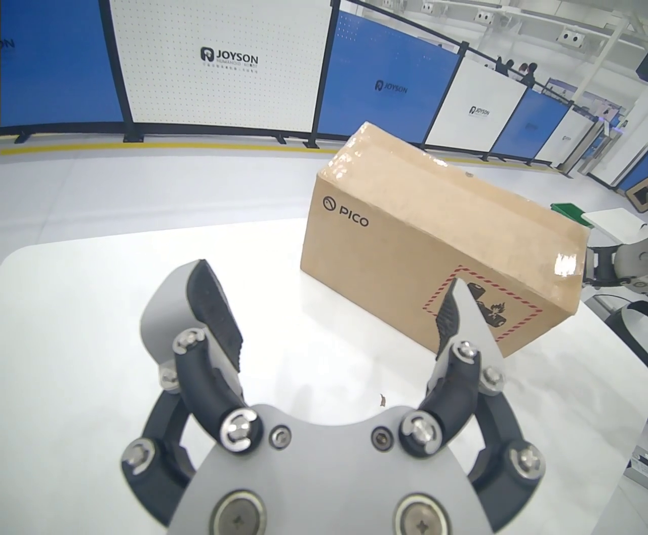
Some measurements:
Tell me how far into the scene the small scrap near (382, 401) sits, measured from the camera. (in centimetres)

28.6 centimetres

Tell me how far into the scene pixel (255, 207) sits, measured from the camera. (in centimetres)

154.7 centimetres

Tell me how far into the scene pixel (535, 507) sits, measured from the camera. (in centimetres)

23.1 centimetres

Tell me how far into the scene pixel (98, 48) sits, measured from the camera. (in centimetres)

132.0 centimetres

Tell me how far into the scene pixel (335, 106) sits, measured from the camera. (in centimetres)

220.6 centimetres

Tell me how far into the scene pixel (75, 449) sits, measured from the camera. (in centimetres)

19.3 centimetres

